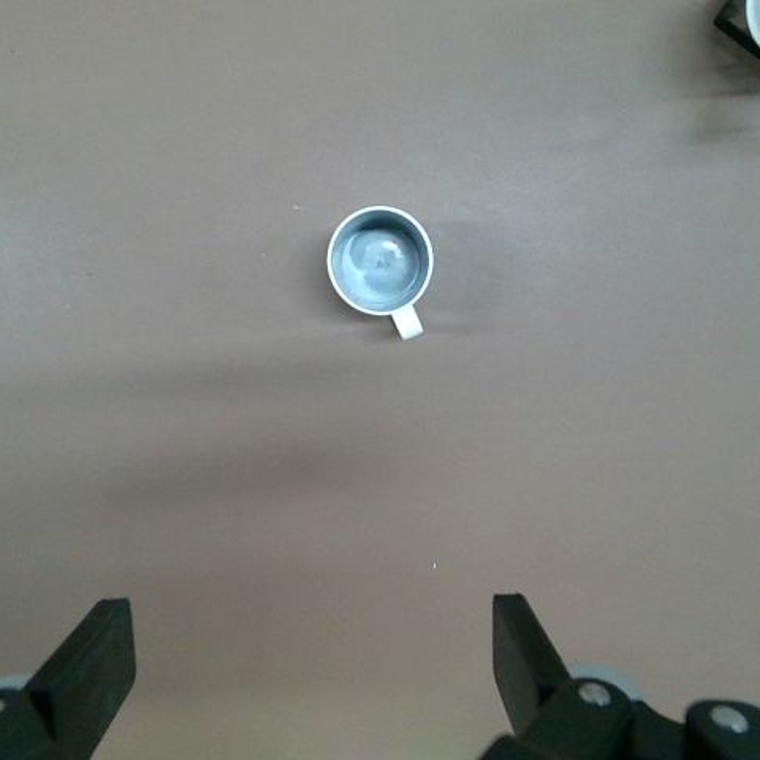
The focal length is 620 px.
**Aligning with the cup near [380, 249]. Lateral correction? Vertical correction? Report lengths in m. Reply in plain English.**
0.04 meters right and 0.13 meters up in the gripper's frame.

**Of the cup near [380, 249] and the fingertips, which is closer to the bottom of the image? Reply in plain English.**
The fingertips are nearer the bottom of the image than the cup near [380, 249].

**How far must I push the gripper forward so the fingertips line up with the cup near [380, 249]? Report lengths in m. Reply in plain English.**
0.41 meters.

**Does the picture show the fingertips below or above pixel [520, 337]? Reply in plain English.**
The fingertips appear below pixel [520, 337] in the picture.

